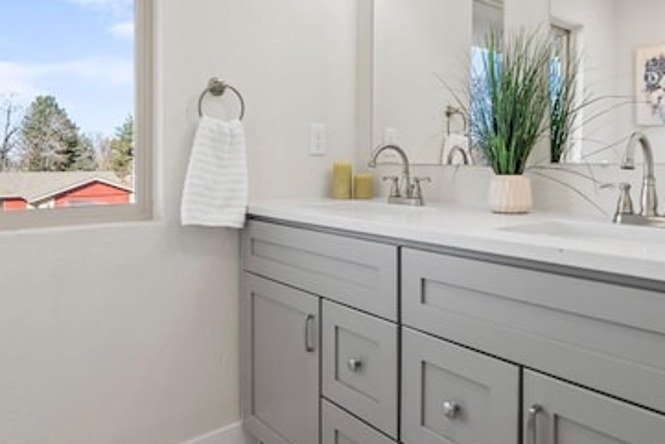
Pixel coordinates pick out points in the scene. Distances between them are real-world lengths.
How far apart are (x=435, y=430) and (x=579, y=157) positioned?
2.89 feet

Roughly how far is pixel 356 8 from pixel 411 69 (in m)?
0.43

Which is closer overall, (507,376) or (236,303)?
(507,376)

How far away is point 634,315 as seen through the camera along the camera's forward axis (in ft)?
2.81

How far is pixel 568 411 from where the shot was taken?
97 centimetres

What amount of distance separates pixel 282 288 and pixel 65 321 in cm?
64

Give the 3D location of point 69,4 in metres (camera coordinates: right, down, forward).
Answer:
(-0.83, -0.69, 1.59)

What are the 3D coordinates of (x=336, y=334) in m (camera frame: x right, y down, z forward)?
(0.01, 0.30, 1.50)

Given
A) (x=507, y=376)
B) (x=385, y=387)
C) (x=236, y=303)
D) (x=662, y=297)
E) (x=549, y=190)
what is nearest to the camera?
(x=662, y=297)

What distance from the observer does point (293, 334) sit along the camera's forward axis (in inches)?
65.7

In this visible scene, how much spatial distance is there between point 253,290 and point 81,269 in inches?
21.3

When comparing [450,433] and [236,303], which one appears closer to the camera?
[450,433]

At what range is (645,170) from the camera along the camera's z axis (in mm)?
1364

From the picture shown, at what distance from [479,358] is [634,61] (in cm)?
96

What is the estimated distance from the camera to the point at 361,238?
137 cm

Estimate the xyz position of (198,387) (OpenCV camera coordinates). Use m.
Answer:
(-0.45, 0.55, 1.88)

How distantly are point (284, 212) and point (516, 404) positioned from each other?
87cm

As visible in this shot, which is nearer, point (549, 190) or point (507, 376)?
point (507, 376)

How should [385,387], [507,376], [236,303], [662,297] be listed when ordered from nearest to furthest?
[662,297] < [507,376] < [385,387] < [236,303]

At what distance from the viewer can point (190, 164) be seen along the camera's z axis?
172 centimetres

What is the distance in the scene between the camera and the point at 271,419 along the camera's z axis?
71.5 inches

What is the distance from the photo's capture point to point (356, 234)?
1.39m

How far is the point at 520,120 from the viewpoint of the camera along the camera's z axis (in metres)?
1.51
